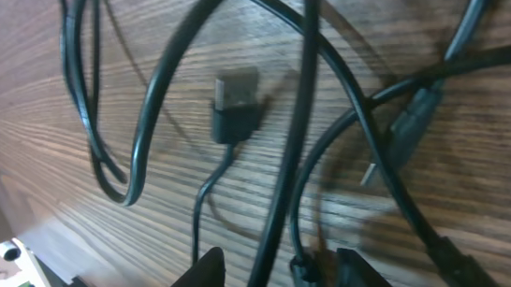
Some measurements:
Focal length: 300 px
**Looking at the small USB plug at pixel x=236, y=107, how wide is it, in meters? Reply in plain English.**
The physical width of the small USB plug at pixel x=236, y=107 comes out to 0.016 m.

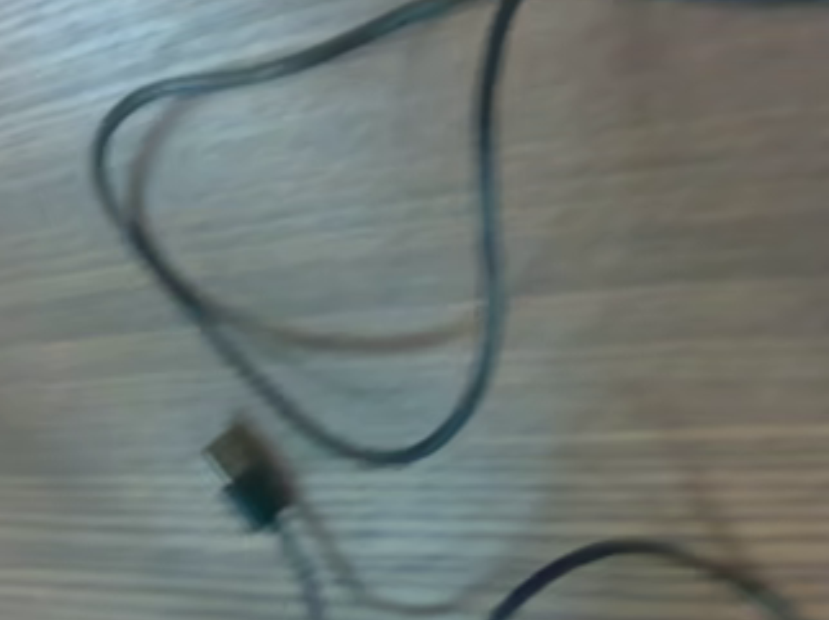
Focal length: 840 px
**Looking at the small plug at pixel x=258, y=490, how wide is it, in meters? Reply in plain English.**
The physical width of the small plug at pixel x=258, y=490 comes out to 0.018 m.

